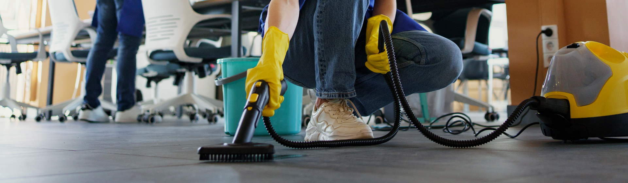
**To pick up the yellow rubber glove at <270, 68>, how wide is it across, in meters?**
0.1

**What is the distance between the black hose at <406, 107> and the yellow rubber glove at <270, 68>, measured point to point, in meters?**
0.5

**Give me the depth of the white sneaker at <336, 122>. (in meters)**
1.9

